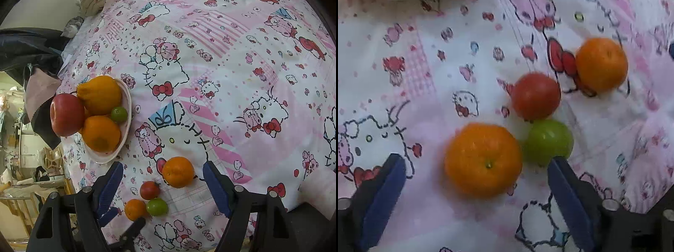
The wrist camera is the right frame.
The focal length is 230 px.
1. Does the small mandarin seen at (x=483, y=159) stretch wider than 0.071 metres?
No
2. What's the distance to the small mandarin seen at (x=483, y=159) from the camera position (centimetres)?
11.5
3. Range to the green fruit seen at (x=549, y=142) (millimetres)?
134
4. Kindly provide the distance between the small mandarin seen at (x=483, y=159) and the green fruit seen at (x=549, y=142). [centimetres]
4.6
